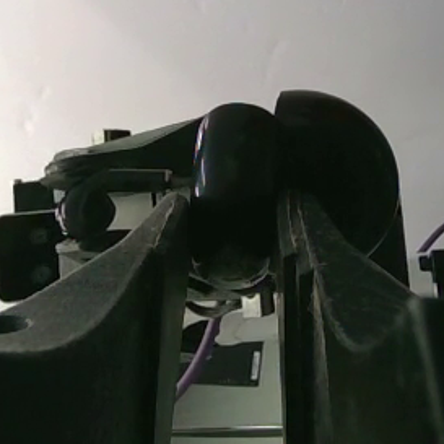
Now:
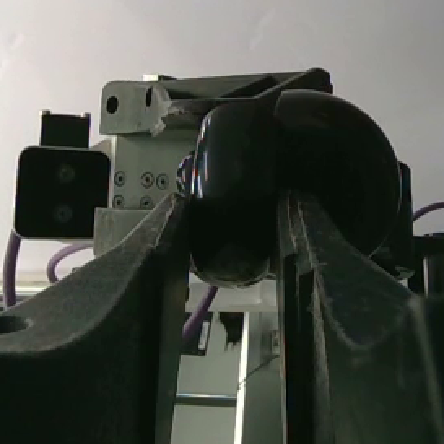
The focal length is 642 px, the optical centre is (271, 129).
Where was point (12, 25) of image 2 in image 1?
[38, 79]
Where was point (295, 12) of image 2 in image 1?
[307, 37]
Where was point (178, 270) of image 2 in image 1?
on the gripper
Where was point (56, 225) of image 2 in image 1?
moved
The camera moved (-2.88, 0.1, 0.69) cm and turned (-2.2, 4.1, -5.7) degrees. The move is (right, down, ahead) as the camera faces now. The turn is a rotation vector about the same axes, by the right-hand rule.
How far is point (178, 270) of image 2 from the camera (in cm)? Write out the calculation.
In image 1: it moves with the camera, so can't triangulate
Estimated depth ≈ 11.4 cm
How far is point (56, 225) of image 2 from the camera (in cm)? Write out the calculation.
In image 1: it moved, so can't triangulate
Estimated depth ≈ 29.2 cm
